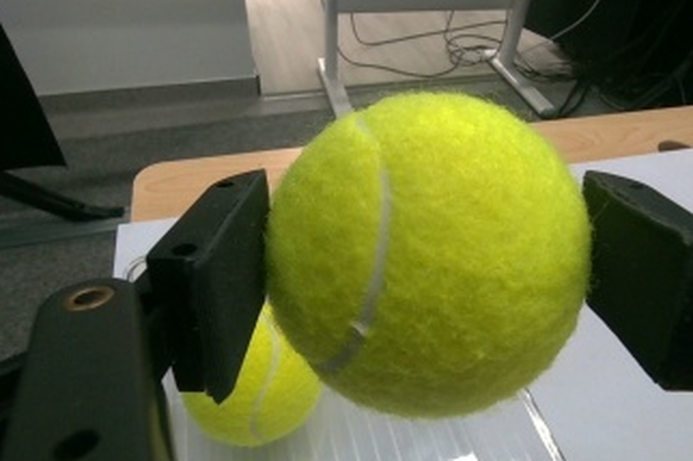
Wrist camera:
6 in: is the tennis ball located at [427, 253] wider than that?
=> no
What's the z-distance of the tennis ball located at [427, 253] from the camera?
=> ~81 mm
